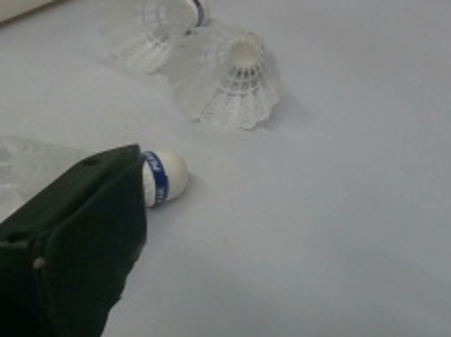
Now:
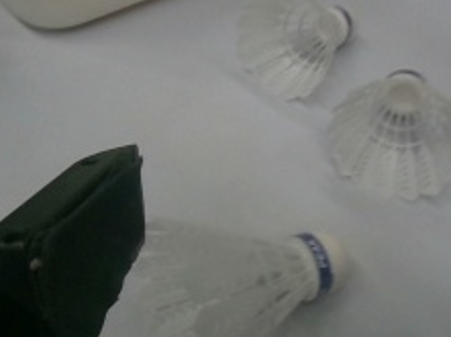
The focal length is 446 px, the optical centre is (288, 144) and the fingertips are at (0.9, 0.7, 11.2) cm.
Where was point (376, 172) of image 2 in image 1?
[223, 114]
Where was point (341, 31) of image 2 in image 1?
[192, 14]
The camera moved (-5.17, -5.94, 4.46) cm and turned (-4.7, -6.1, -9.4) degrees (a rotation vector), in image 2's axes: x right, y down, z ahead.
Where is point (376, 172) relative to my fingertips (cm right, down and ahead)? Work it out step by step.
Same point in image 1: (223, 114)
Lens distortion: small
Corrected for the turn = (223, 114) rotated by (4.7, 6.1, 9.4) degrees = (279, 71)
Parallax in y = 71 - 172 = -101 px
Pixels from centre = 71 - 144 = -73 px
Depth = (focal length * move down - pixels from centre * move ahead) / parallax = (446 * (-5.94) - (-73) * 4.46) / (-101) = (-2649.24 - (-325.58)) / (-101) = -2323.66 / (-101) = 23.0 cm
Right of the camera = (x - centre x) * depth / focal length = (376 - 288) * 23.0 / 446 = 4.5 cm
Down from the camera = (y - centre y) * depth / focal length = (172 - 144) * 23.0 / 446 = 1.4 cm
Offset = (right, down, depth) - fingertips = (4.5, 1.4, 23.0) - (0.9, 0.7, 11.2) = (3.6, 0.7, 11.8) cm
Between the fingers? no
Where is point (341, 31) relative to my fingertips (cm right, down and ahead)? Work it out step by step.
Same point in image 1: (192, 14)
Lens distortion: small
Corrected for the turn = (192, 14) rotated by (4.7, 6.1, 9.4) degrees = (264, -35)
Parallax in x = 264 - 341 = -77 px
Pixels from centre = 264 - 288 = -24 px
Depth = (focal length * move right - pixels from centre * move ahead) / parallax = (446 * (-5.17) - (-24) * 4.46) / (-77) = (-2305.82 - (-107.04)) / (-77) = -2198.78 / (-77) = 28.6 cm
Right of the camera = (x - centre x) * depth / focal length = (341 - 288) * 28.6 / 446 = 3.4 cm
Down from the camera = (y - centre y) * depth / focal length = (31 - 144) * 28.6 / 446 = -7.2 cm
Offset = (right, down, depth) - fingertips = (3.4, -7.2, 28.6) - (0.9, 0.7, 11.2) = (2.5, -7.9, 17.4) cm
Between the fingers? no
